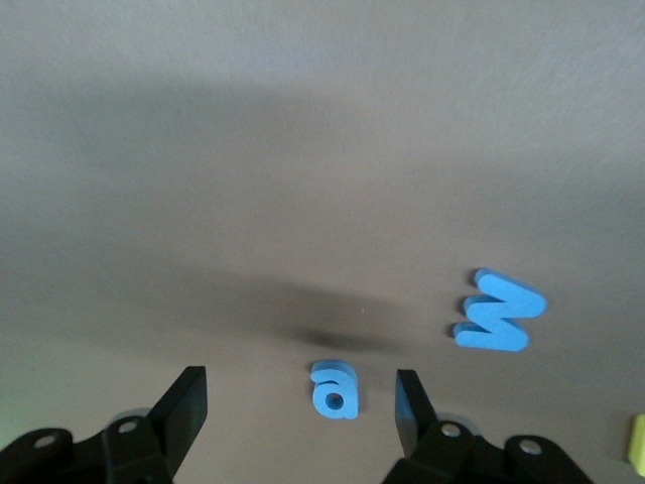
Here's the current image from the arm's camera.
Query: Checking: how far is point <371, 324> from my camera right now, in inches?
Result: Approximately 7.6 in
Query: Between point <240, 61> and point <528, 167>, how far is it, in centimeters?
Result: Approximately 12.4 cm
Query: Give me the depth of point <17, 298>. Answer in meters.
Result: Approximately 0.220 m
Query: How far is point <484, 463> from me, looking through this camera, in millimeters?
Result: Approximately 102 mm
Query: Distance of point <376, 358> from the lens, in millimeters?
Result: Approximately 200 mm
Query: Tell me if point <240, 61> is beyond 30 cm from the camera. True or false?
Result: False
